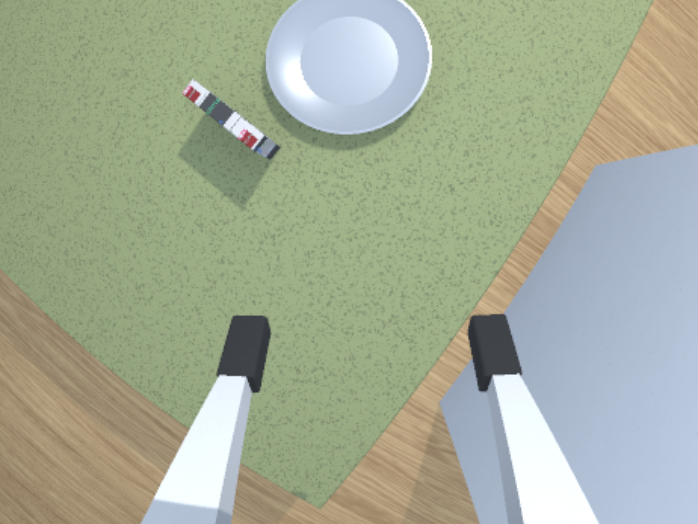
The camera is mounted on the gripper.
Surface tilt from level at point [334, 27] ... 1°
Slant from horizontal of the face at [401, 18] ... 29°
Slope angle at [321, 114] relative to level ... 27°
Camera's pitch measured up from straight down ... 7°
